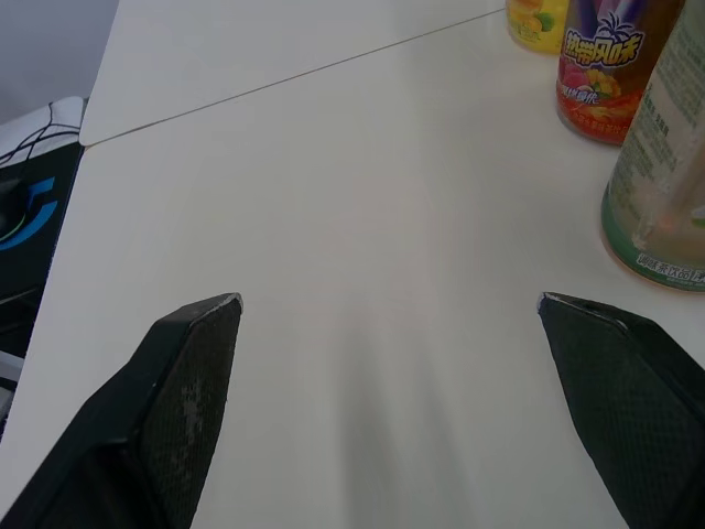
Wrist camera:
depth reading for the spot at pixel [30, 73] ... 81 cm.
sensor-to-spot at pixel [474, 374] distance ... 16 cm.
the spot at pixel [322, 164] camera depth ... 24 cm.
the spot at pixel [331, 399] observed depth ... 17 cm.
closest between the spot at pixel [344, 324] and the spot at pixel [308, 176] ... The spot at pixel [344, 324].
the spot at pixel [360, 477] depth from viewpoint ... 15 cm.
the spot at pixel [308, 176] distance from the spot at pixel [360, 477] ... 15 cm.
